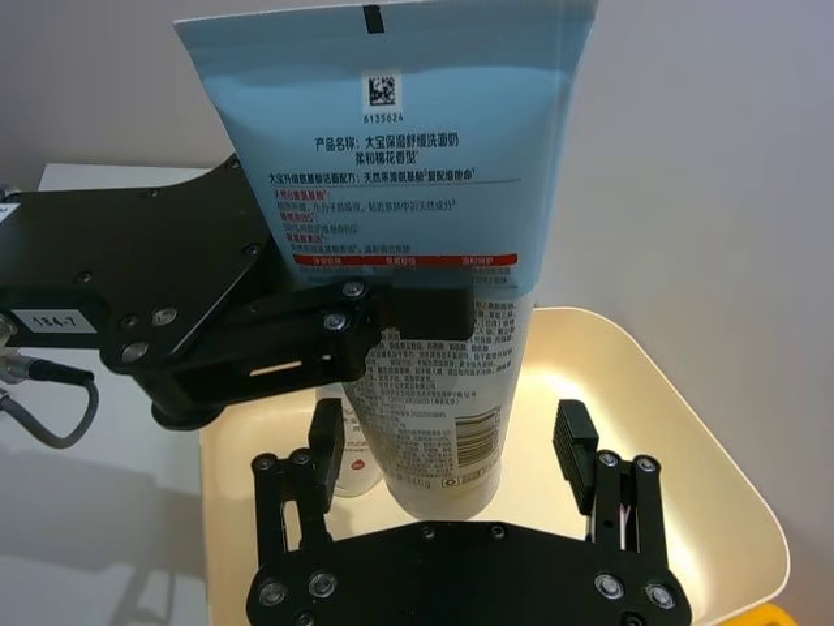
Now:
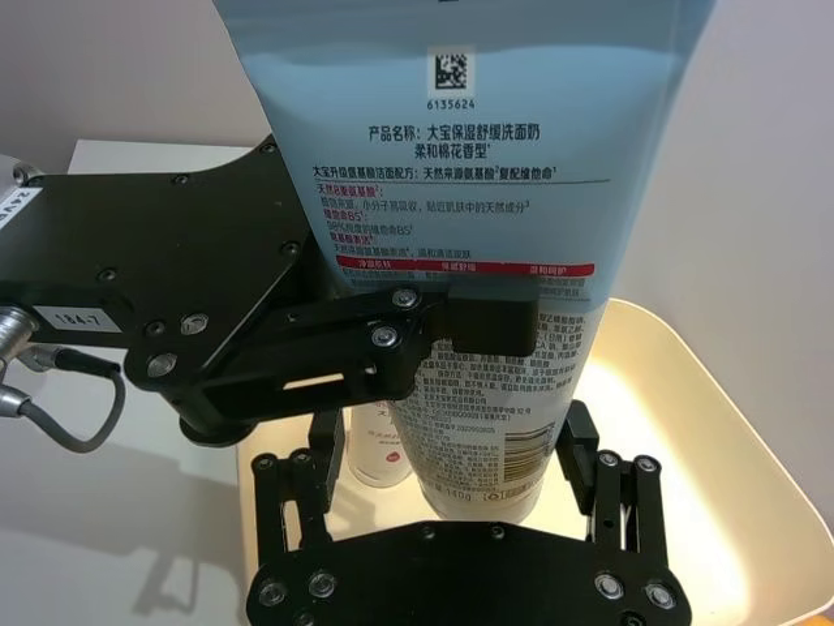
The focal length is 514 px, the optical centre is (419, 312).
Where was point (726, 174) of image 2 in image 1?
[674, 189]
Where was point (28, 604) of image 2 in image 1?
out of view
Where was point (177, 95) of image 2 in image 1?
[150, 118]
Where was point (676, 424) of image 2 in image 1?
[638, 427]
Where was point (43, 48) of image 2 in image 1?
[14, 72]
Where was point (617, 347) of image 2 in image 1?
[581, 355]
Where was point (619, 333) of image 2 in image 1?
[583, 341]
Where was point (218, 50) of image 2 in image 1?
[190, 74]
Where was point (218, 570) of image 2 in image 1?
[193, 581]
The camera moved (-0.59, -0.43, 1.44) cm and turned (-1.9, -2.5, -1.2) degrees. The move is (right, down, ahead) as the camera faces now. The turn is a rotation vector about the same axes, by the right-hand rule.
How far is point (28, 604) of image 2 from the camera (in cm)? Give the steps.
Match in image 1: out of view, so can't triangulate
Depth: about 28.2 cm
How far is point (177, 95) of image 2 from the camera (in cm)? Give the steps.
Match in image 1: (150, 118)
Lens distortion: small
Corrected for the turn = (150, 118) rotated by (1.9, 2.5, 1.2) degrees = (179, 97)
Shift in x = 179 - 177 = 2 px, too small to triangulate
Depth: about 56.8 cm
